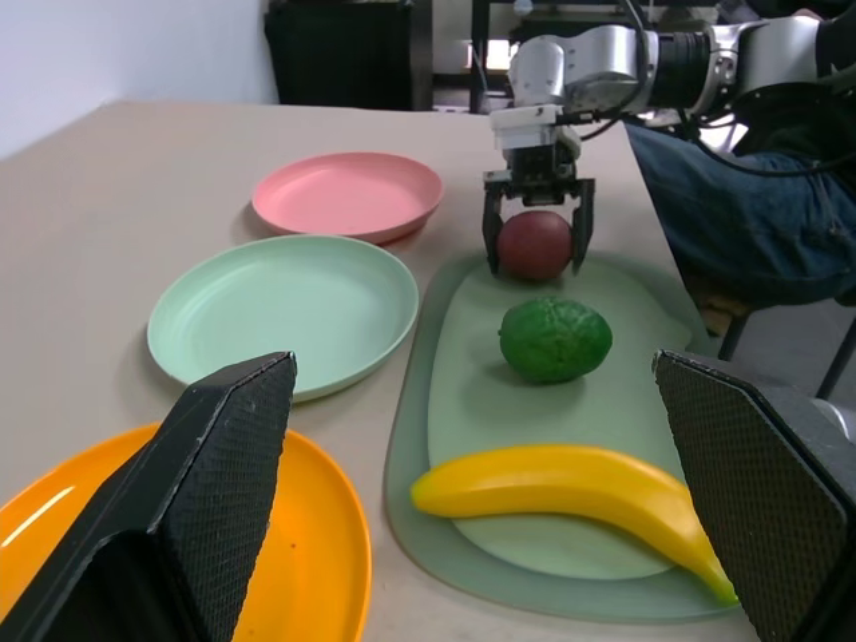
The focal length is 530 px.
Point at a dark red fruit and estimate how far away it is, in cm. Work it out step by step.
Location: (532, 246)
Edges: (498, 245), (570, 245)
Apparent size = 570 - 498 = 72 px
Real size ≈ 5.6 cm
Depth = focal length · real size / apparent size = 530 · 5.6 / 72 = 41.2 cm
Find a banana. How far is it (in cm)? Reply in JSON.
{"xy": [593, 482], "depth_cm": 25.2}
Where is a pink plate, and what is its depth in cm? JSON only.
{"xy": [372, 197], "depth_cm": 55.7}
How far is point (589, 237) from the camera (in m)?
0.410
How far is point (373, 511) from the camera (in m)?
0.272
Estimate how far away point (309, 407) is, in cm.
32.9
